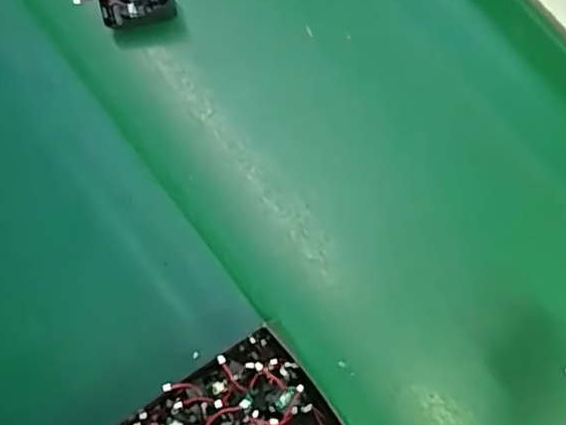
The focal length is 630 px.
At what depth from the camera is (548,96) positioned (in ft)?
1.915

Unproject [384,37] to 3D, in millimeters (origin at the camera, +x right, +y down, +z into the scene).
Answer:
(98, -168, 587)

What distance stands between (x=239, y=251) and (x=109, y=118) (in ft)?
0.590

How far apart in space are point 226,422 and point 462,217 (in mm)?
301

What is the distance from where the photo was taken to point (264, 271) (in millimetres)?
563

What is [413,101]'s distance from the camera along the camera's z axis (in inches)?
23.46

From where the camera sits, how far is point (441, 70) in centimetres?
58.6

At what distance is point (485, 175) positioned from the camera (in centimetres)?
60.9

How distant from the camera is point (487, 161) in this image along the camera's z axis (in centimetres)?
60.7

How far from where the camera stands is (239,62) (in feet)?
2.000

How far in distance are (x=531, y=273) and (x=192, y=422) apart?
0.344 metres

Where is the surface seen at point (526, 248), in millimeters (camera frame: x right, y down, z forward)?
(240, 36, 605)

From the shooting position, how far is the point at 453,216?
616mm

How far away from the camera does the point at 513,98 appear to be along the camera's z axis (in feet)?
1.926

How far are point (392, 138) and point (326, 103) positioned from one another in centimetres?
7.3

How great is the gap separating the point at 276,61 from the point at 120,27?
15.2 centimetres

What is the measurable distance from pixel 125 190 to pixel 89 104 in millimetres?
90

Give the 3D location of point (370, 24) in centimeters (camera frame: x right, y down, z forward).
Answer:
(8.5, -18.1, 59.0)
